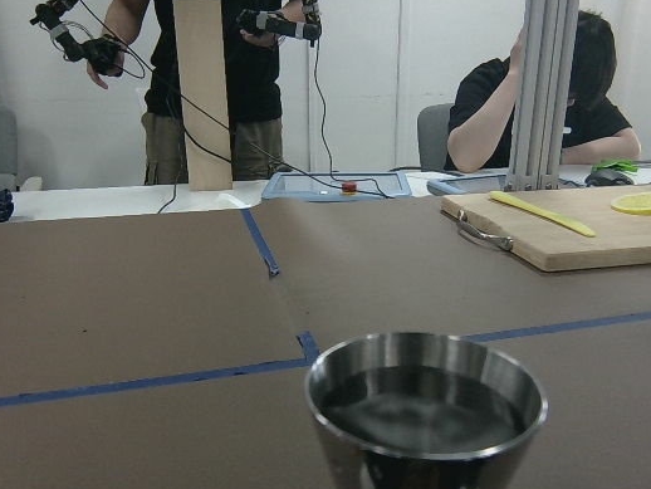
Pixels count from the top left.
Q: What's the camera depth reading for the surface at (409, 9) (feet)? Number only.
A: 8.6
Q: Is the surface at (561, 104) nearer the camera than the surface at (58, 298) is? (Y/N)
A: N
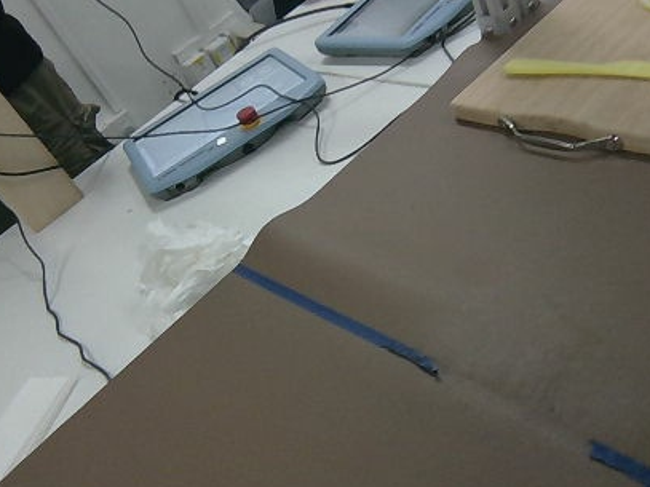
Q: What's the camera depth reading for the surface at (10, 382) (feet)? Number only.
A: 2.9
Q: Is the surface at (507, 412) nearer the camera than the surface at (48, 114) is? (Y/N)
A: Y
